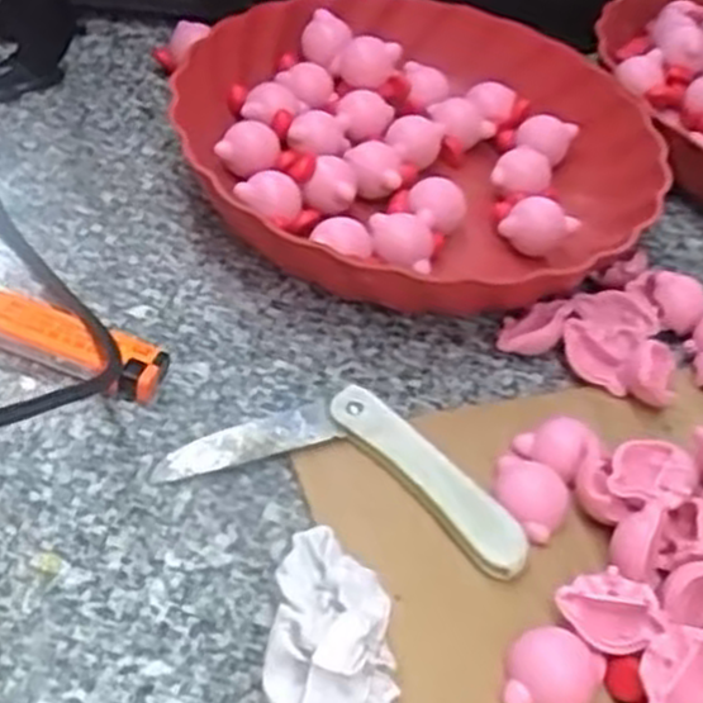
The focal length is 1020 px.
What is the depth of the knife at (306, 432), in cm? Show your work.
Edges: (165, 458), (527, 563)
Actual size across the line of sight ≈ 14.5 cm
Apparent size = sqrt((527 - 165)^2 + (563 - 458)^2) = 377 px
Distance from the camera = focal length * actual size / apparent size = 1020 * 14.5 / 377 = 39.2 cm
